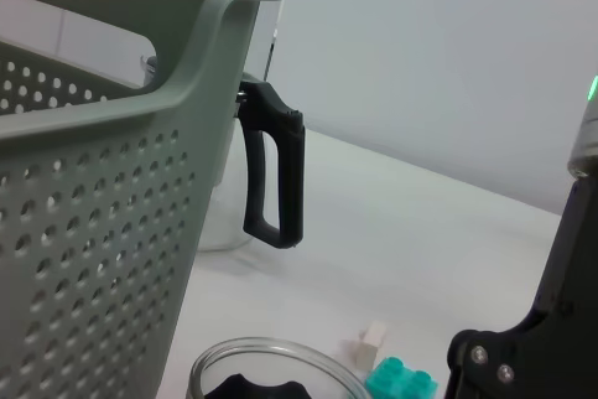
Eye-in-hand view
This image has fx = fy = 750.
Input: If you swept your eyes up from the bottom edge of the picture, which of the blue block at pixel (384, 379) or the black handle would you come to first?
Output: the blue block
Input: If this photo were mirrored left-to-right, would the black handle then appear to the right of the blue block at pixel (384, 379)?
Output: yes
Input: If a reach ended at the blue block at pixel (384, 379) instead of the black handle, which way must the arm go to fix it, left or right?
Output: left
